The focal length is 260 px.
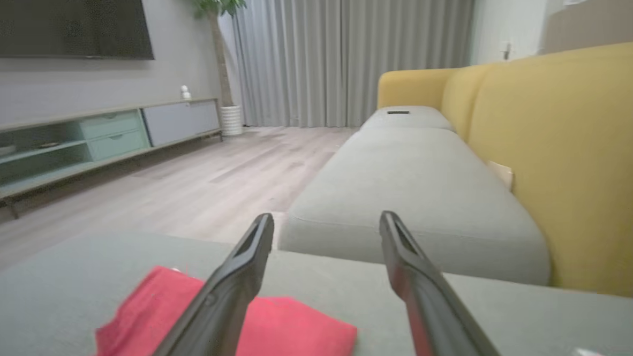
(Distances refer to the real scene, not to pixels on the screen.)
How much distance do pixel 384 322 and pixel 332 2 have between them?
3858 mm

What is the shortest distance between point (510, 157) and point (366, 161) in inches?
17.14

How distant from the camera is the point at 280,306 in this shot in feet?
0.83

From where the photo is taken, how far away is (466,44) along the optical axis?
10.084 ft

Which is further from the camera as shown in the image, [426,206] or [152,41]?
[152,41]

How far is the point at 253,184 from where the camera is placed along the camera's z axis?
1764 mm

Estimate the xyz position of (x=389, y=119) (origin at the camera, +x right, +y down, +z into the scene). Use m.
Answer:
(0.463, -0.370, 1.692)

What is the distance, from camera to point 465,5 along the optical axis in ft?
9.73

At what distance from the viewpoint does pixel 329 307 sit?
285mm

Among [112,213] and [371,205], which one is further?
[112,213]

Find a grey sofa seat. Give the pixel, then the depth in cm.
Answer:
(419, 183), 66.1 cm

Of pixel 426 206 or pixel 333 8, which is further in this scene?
pixel 333 8

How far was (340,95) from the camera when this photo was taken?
367.1 cm

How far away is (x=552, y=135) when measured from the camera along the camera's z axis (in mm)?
567

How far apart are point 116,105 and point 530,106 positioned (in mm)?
2820

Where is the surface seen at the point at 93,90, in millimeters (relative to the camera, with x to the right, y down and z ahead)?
(-1754, -687, 2122)

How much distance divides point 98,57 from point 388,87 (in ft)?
8.13

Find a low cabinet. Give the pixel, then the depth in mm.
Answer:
(87, 141), 1797 mm

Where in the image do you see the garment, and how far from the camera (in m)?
(296, 327), 0.227 m

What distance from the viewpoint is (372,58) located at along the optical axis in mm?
3420
